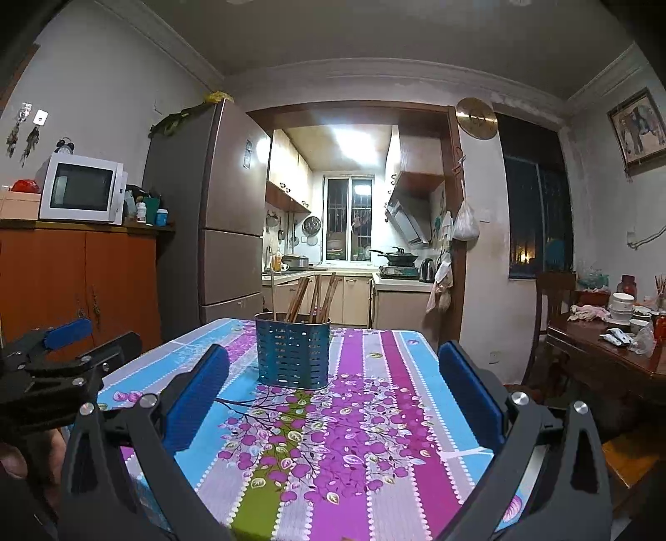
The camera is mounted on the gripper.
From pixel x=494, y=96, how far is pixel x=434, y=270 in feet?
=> 5.3
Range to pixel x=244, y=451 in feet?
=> 0.9
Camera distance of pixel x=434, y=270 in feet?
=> 6.8
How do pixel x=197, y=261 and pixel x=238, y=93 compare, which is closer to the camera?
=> pixel x=197, y=261
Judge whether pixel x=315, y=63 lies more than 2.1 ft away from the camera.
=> yes
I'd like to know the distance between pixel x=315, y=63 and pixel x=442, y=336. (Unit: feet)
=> 7.8
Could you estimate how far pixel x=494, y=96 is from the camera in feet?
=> 4.5
